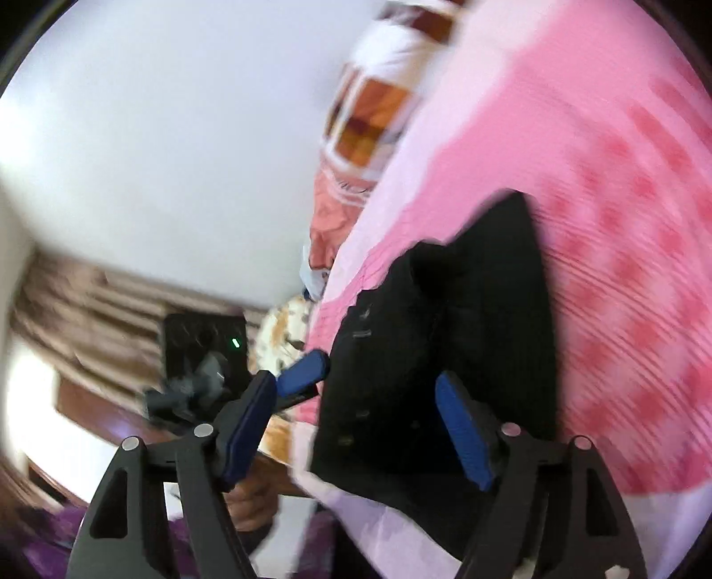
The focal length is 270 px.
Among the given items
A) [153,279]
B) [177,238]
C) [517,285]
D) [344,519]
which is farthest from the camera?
[153,279]

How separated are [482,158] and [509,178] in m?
0.047

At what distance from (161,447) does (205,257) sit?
115.5cm

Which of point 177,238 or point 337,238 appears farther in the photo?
point 177,238

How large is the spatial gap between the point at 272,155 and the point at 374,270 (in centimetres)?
47.1

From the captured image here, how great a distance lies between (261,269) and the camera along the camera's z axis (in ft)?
3.643

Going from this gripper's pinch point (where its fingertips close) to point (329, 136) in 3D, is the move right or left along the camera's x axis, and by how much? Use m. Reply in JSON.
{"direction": "left", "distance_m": 0.048}

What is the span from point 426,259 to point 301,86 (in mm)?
535

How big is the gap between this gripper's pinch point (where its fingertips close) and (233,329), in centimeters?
14.5

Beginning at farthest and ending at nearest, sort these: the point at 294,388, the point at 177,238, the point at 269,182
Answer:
the point at 177,238, the point at 269,182, the point at 294,388

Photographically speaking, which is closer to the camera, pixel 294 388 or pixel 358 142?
pixel 294 388

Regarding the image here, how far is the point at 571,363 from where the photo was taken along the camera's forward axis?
0.299 feet

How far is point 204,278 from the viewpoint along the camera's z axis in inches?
46.98

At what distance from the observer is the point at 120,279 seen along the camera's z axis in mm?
1005

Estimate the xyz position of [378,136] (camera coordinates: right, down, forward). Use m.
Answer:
(0.041, -0.275, 0.397)

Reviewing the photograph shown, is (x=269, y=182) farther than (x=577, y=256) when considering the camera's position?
Yes

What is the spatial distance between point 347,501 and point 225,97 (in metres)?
0.798

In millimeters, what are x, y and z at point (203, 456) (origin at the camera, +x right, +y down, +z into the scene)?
(-44, 45, 61)

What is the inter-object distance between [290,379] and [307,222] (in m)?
0.758

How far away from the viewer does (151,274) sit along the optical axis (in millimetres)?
1142

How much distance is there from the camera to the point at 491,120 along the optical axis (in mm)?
176

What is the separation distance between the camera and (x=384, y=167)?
451mm

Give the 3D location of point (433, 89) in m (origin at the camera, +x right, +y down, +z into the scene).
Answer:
(0.120, -0.321, 0.310)

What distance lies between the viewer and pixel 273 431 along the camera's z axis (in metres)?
0.804

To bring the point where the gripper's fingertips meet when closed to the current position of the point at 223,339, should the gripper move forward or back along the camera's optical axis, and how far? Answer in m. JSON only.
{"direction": "forward", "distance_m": 0.086}

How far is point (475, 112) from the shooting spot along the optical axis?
198 millimetres

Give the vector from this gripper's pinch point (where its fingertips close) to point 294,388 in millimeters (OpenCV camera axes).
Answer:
(-37, 15, 28)
